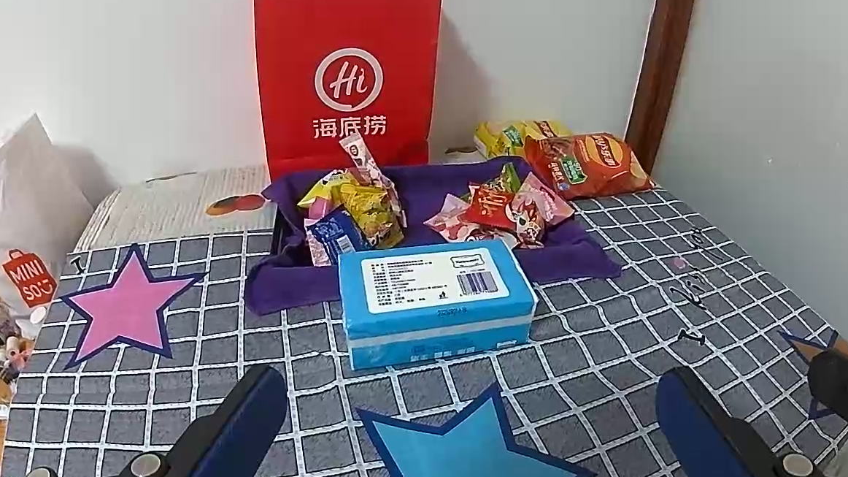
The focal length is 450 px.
Reading the image from its top edge downward, does the blue-and-white pack come after the yellow packet near 492,137? -> yes
With y pointing up, when moving the mouse from the blue-and-white pack to the yellow packet near 492,137, is the vertical offset negative or positive? -> positive
Would cropping away the right half of the photo leave the part of the purple cloth near 286,280 in it? -> yes
If the two vertical halves of the frame changed places, would the part of the purple cloth near 286,280 be found to the left of the centre line? -> no
